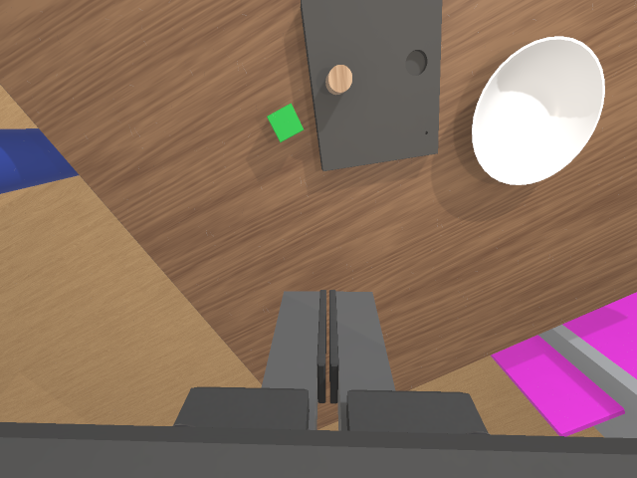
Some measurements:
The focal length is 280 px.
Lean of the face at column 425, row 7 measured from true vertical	90°
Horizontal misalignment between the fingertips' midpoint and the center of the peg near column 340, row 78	10.9 centimetres
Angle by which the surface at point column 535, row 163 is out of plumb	47°
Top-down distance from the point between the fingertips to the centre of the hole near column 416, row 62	18.4 centimetres
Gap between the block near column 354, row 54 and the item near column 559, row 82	3.8 centimetres
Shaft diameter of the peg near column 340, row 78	2.7 centimetres
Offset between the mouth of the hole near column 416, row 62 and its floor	0.6 centimetres
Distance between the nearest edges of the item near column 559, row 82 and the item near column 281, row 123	20.9 centimetres
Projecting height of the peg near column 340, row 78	2.7 centimetres
